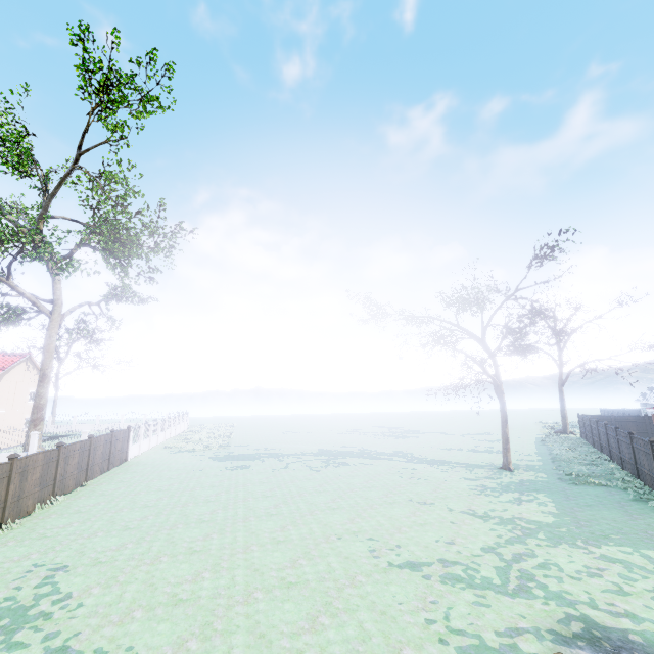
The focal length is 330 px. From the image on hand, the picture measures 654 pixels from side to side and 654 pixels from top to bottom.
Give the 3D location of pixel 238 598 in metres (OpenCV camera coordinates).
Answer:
(-2.04, 6.27, 7.56)

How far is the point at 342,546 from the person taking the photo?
1012cm

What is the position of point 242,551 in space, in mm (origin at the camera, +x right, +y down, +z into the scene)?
(-2544, 6768, 9867)

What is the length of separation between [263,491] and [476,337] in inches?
664

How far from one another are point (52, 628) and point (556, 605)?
10.6 meters

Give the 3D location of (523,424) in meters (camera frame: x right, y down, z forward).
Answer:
(30.68, 15.22, 51.00)

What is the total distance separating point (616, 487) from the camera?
52.6 feet

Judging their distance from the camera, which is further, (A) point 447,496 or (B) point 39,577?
(A) point 447,496

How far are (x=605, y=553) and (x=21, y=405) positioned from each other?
49918 millimetres

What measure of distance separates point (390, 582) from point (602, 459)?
22.8 meters

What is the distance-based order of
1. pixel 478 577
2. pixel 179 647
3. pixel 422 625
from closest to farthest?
pixel 179 647
pixel 422 625
pixel 478 577

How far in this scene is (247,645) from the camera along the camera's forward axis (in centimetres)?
612

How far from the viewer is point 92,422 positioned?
6881 cm

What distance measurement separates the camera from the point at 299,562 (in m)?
9.15

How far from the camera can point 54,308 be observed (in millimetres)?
29594

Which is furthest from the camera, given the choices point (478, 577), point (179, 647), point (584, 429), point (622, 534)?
point (584, 429)

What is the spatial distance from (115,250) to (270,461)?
26.0 metres

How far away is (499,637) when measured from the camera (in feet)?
20.5

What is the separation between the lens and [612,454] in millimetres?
21812

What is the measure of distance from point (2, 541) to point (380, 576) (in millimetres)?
12345

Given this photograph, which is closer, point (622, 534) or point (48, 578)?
point (48, 578)

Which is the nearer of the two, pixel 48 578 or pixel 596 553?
pixel 48 578

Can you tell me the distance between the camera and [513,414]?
78938 mm
